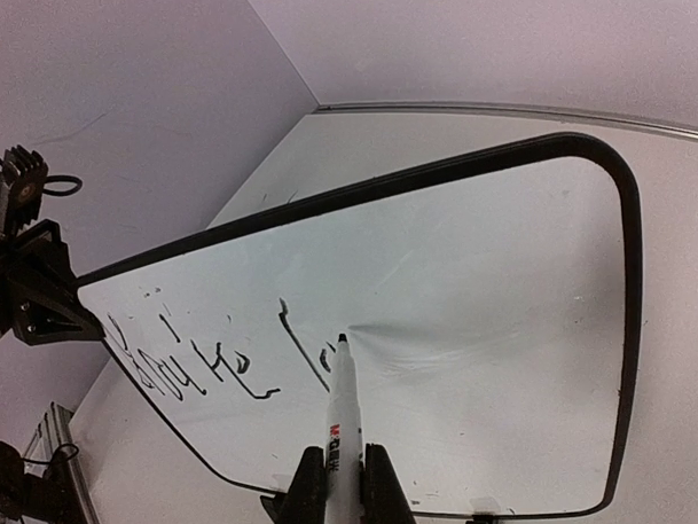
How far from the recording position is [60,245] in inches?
10.08

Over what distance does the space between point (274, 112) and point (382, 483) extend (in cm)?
70.5

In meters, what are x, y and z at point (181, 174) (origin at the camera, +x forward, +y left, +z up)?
(0.601, 0.275, 0.143)

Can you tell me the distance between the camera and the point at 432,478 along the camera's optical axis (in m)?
0.189

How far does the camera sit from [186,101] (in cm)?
56.8

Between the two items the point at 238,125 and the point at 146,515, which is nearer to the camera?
the point at 146,515

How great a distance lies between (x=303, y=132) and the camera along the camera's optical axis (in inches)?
26.21

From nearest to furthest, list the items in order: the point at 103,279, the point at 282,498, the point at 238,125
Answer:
the point at 103,279 → the point at 282,498 → the point at 238,125

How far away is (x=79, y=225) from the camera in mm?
502

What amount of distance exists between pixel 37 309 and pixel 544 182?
31.3 cm

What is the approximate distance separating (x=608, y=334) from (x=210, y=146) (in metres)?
0.642

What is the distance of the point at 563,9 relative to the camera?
30.9 centimetres

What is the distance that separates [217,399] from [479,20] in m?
0.465

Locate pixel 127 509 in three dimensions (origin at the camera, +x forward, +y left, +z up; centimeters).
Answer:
(35.3, 26.1, -29.3)

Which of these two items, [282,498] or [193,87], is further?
[193,87]

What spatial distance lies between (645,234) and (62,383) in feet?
2.681

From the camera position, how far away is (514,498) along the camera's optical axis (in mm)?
177

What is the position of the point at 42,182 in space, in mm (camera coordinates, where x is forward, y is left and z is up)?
(198, 197, 51)

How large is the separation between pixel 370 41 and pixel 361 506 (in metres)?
0.589

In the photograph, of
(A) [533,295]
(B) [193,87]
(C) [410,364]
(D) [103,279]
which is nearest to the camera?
(A) [533,295]

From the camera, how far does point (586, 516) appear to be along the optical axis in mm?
182

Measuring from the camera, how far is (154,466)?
1.233 feet
